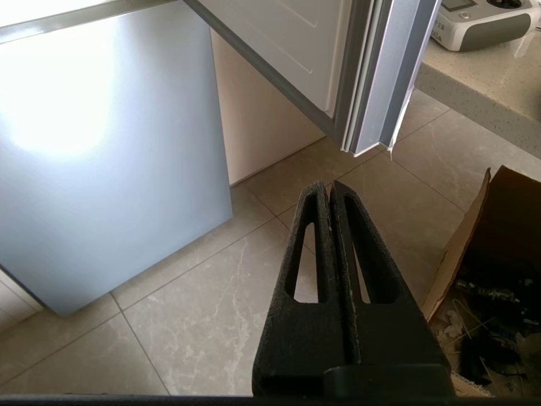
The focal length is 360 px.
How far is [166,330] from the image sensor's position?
44.66 inches

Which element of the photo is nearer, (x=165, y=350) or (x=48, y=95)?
(x=48, y=95)

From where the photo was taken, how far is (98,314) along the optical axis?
116.4 cm

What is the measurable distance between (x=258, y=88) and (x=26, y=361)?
104.7cm

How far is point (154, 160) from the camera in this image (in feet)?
3.211

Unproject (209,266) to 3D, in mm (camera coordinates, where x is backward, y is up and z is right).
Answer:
(-1271, -217, -209)

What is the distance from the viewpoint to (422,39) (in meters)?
0.354

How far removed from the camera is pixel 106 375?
105.9cm

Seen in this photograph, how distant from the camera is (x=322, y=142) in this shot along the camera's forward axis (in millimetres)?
1663

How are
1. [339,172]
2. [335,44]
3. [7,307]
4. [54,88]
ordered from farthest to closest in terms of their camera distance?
[339,172] > [7,307] > [54,88] > [335,44]

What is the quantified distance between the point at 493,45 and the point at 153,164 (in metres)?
0.799

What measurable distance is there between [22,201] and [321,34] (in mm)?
747

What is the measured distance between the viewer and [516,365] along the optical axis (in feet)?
3.324

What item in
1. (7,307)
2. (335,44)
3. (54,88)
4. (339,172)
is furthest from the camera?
(339,172)

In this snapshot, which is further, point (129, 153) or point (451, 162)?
point (451, 162)

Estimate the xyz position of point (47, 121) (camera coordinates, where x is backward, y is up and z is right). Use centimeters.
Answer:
(-75.3, 16.1, -44.0)

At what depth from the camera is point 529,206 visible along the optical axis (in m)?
1.024

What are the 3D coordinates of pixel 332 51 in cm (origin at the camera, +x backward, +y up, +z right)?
(-39.3, 16.5, 6.8)

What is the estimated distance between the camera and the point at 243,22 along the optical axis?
0.558 m

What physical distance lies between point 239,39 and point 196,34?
0.971 ft

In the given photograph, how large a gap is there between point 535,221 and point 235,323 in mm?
972

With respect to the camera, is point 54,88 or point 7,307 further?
point 7,307

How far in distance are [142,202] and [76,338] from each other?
46.8 cm
